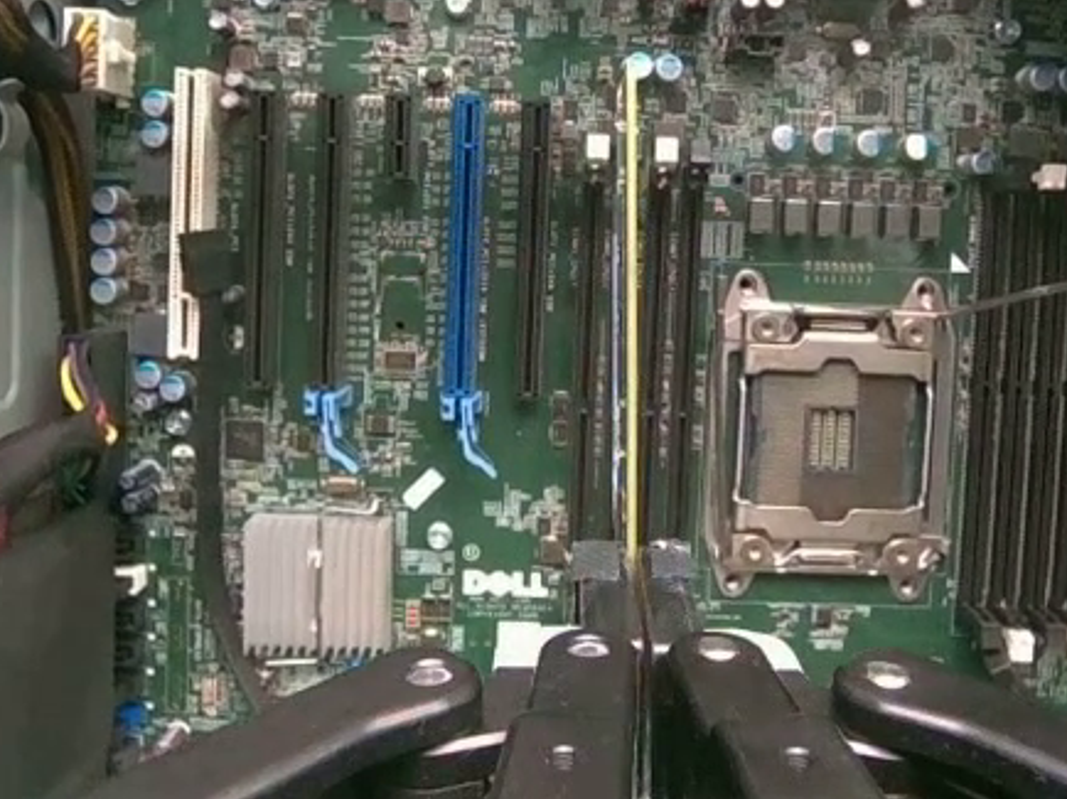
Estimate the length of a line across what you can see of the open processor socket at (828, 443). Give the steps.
Real span ~ 8.4 cm
Opposite edges: (823, 573), (834, 305)
Span in pixels = sqrt((834 - 823)**2 + (573 - 305)**2) = 268 px
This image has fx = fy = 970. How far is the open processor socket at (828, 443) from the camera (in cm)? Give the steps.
Distance from the camera = focal length * real span / span in pixels = 970 * 8.4 / 268 = 30.4 cm
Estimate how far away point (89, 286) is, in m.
0.30
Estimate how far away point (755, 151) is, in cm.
30.0
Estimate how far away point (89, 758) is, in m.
0.27
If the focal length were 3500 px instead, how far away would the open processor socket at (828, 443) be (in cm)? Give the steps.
Distance from the camera = focal length * real span / span in pixels = 3500 * 8.4 / 268 = 109.7 cm
